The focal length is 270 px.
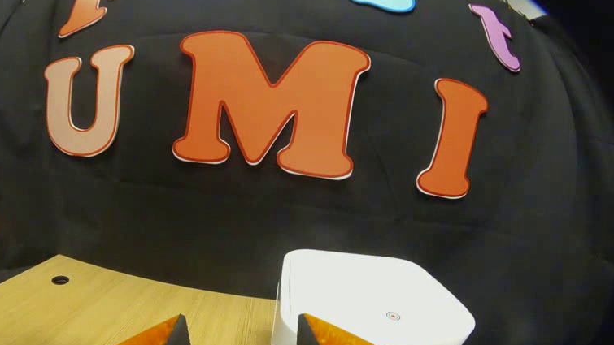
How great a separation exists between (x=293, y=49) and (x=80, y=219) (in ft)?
2.13

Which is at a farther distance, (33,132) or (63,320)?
(33,132)

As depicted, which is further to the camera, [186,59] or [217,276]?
[217,276]

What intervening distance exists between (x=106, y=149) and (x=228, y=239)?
0.34 meters

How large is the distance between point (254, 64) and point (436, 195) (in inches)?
18.33

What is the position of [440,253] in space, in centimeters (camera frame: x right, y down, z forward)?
(35.2, 20.9, 57.6)

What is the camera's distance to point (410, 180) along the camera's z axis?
0.52m

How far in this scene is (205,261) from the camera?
521 mm

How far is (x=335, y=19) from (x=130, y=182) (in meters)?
0.56

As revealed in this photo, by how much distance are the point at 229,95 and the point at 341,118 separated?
7.93 inches

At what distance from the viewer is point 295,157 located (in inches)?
18.63

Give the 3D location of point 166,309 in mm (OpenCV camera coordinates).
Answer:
(-277, 321, 411)

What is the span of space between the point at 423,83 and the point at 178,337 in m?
0.57

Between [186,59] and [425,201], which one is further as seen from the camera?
[425,201]

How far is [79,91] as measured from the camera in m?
0.37

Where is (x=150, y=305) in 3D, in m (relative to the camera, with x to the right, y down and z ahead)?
(-0.317, 0.317, 0.408)

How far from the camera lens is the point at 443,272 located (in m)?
0.59

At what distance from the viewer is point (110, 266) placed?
49.5 cm

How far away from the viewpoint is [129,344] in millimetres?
75

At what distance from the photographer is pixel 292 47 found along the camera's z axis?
1.387 feet

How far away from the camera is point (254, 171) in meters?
0.47
